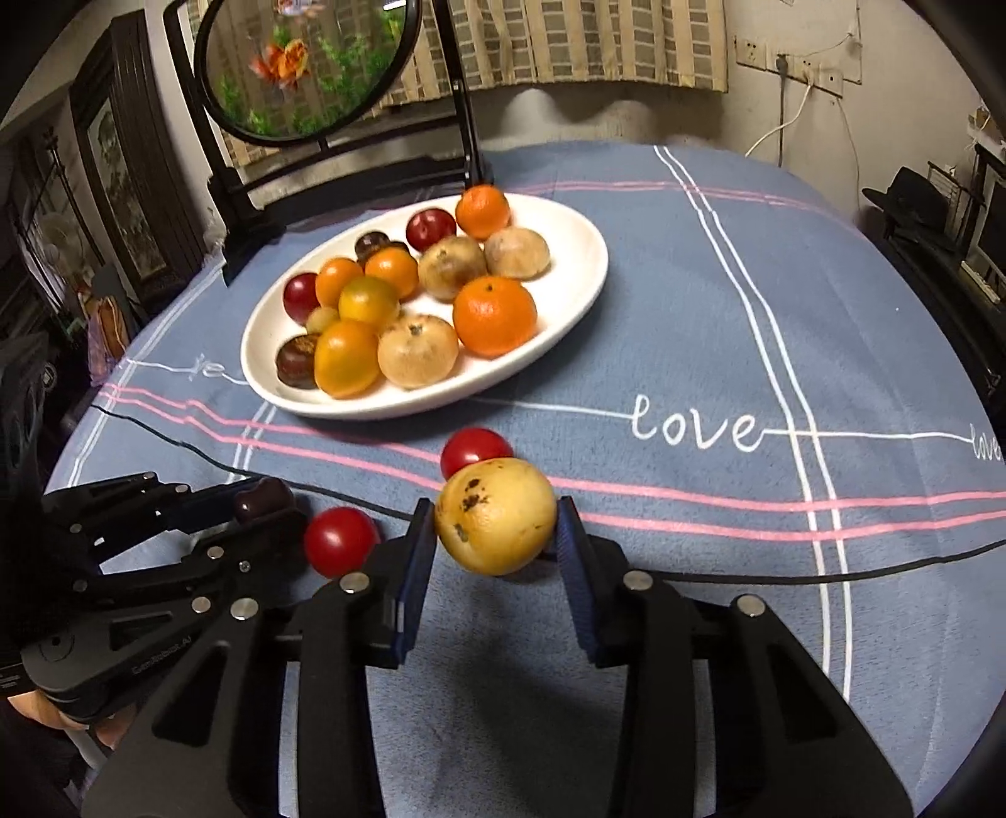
To reach the red tomato seen at (340,538) starting at the speckled yellow round fruit seen at (494,512), which would be the wrong way to move in the image, left or right?
Answer:
right
Does the red tomato seen at (340,538) fail to be farther from the camera than the brown fruit seen at (456,260)?
Answer:
yes
A gripper starting at the camera moves straight at a fixed speed. Which of the red tomato seen at (340,538) or the brown fruit seen at (456,260) takes more time to reach?
Answer:
the brown fruit
